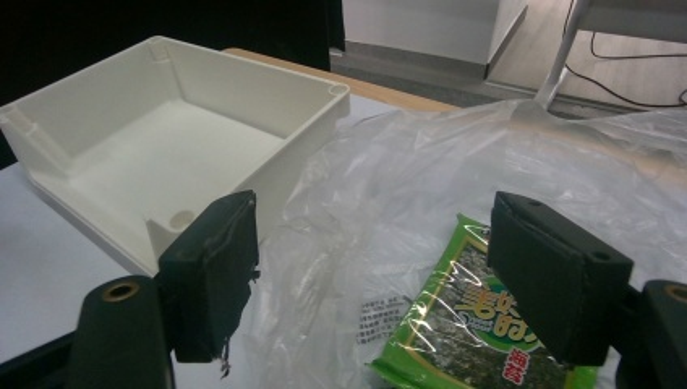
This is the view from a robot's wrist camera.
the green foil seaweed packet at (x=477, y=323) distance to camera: 216 mm.
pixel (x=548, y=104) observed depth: 1449 mm.
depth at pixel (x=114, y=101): 415 mm.
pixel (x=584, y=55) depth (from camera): 1725 mm.
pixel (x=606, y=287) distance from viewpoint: 65 mm.
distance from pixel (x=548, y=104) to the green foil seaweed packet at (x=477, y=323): 1523 mm.
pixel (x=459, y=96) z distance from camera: 1586 mm.
